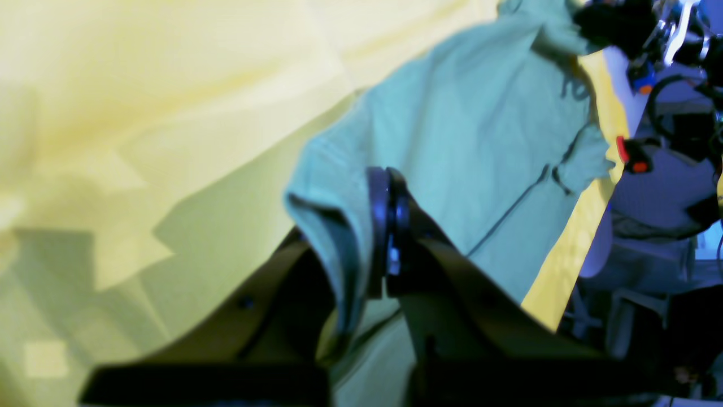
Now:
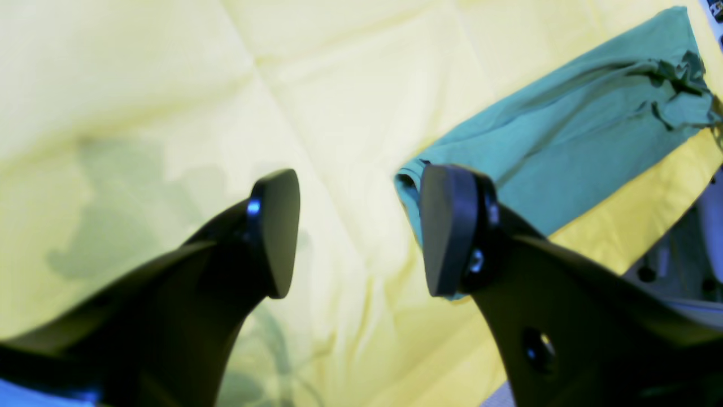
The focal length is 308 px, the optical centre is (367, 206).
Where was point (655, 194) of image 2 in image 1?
[557, 265]
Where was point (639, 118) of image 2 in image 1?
[542, 186]
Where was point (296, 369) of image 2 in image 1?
out of view
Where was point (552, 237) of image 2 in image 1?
hidden
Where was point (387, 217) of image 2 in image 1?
out of view
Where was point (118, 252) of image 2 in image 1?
out of view
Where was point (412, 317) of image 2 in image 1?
out of view
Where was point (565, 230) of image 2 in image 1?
hidden
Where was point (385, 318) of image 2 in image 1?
out of view
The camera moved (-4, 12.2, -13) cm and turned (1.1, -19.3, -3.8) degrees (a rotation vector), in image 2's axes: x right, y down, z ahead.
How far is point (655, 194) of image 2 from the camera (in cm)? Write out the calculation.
In image 1: (557, 265)
Lens distortion: small
Without the rotation = (557, 265) rotated by (-1.1, 19.3, 3.8) degrees = (742, 314)
Parallax in y = 314 − 194 = 120 px
Pixels from centre = 314 − 206 = 108 px
Depth = (focal length × move down − pixels from centre × move ahead) ÷ parallax = (308 × 12.2 − 108 × (-13)) ÷ 120 = (3757.6 − (-1404)) ÷ 120 = 5161.6 ÷ 120 = 43.0 cm
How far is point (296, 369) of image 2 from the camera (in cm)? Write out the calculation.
In image 1: out of view, so can't triangulate
Depth ≈ 26.3 cm
